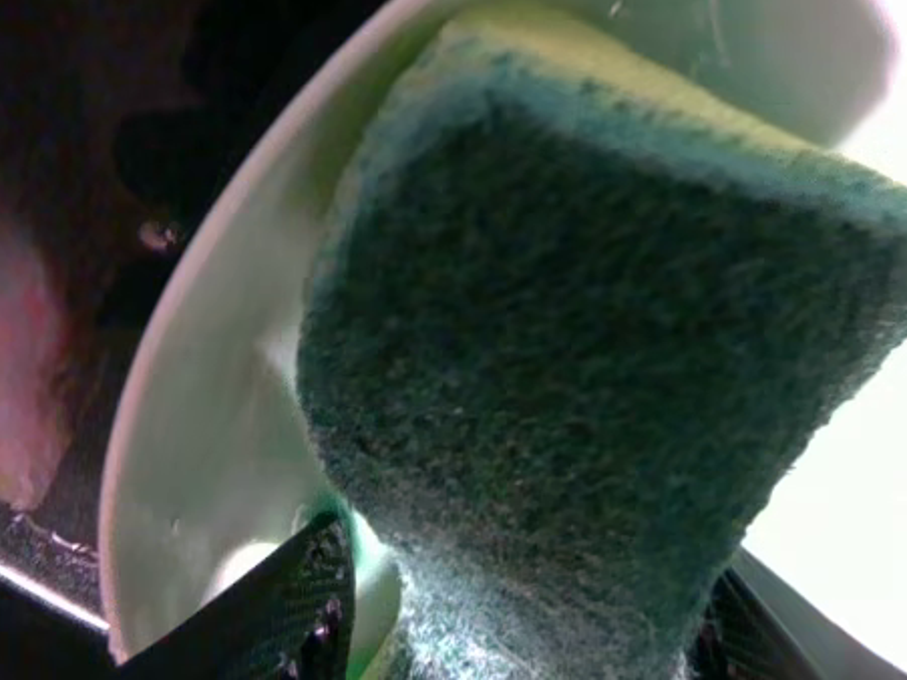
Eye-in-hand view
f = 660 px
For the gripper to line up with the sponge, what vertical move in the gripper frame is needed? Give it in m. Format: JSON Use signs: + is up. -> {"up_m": 0.031}
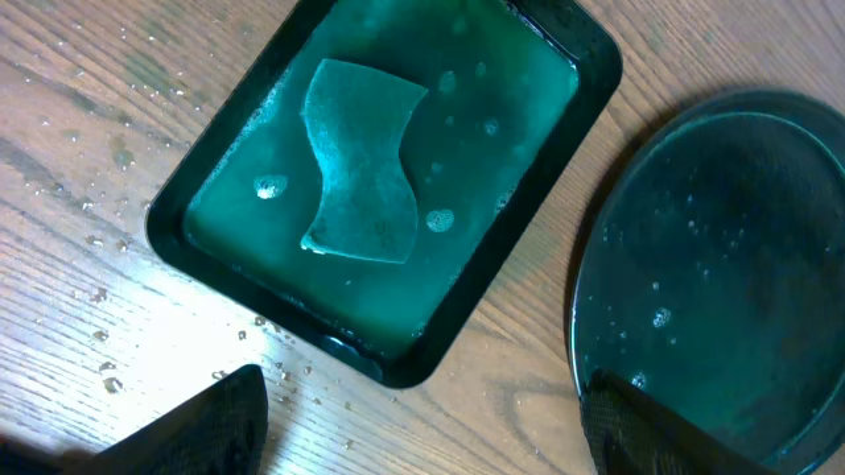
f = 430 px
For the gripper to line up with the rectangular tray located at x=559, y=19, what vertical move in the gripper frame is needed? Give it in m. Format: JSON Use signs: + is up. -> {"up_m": 0.079}
